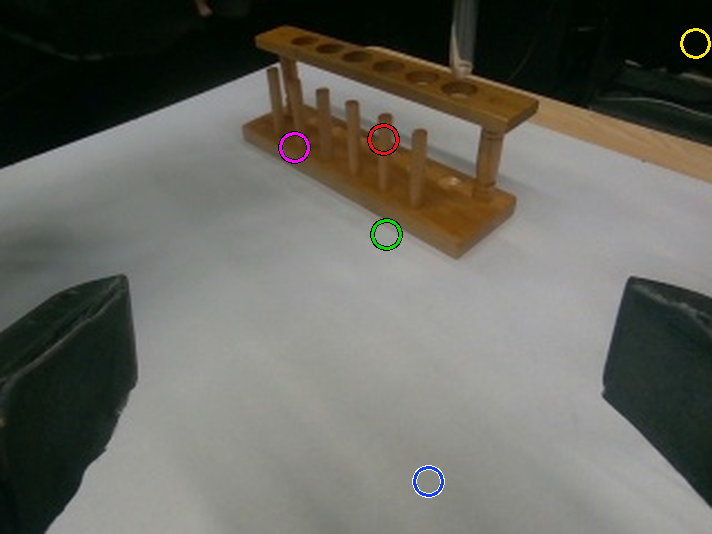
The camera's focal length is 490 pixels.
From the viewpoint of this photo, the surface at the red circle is three hundred twenty-three millimetres away.
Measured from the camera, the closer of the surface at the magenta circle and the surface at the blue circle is the surface at the blue circle.
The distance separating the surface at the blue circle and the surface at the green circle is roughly one hundred seventy-two millimetres.
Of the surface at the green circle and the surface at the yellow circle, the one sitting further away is the surface at the yellow circle.
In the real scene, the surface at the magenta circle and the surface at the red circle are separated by one hundred seven millimetres, point to point.
